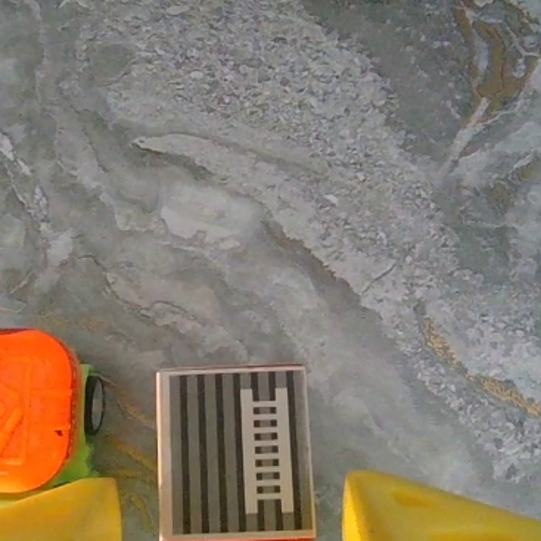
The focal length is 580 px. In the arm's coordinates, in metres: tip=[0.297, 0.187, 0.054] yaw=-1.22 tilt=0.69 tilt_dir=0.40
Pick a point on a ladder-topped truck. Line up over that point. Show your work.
Ladder-topped truck: at (236, 453)
Where the gripper would land: (232, 500)
Gap right in the picture ≈ 0.001 m
Gap up in the picture ≈ 0.007 m
Picture right, in the arm's axes = (cos(yaw), sin(yaw)) = (cos(-1.22), sin(-1.22)) = (0.344, -0.939)
Picture up, in the arm's axes = (-sin(yaw), cos(yaw)) = (0.939, 0.344)
Move = gap right × picture right + gap up × picture up = 0.001 × (0.344, -0.939) + 0.007 × (0.939, 0.344) = (0.007, 0.001) m
New position = tip + move = (0.297, 0.187) + (0.007, 0.001) = (0.304, 0.188) m
Length of the move = √(0.007² + 0.001²) = 0.007 m
Already lined up (within 0.02 m)? 0.007 < 0.02, so yes
